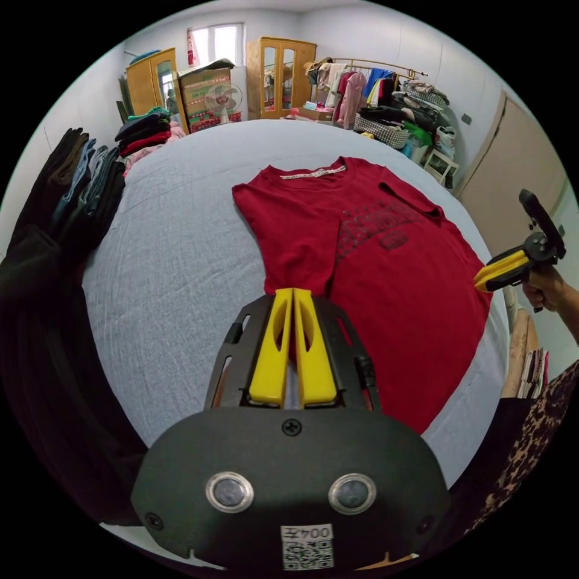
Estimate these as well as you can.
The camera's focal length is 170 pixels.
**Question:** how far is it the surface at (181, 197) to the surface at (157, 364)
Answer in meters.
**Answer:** approximately 0.291 m

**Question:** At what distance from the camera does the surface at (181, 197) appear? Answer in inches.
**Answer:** approximately 10.0 in

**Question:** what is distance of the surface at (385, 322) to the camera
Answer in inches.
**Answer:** approximately 6.8 in

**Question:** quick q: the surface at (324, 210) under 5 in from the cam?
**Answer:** no

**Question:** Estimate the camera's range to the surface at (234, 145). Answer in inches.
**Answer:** approximately 14.4 in

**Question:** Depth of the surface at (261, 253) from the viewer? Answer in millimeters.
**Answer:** approximately 204 mm

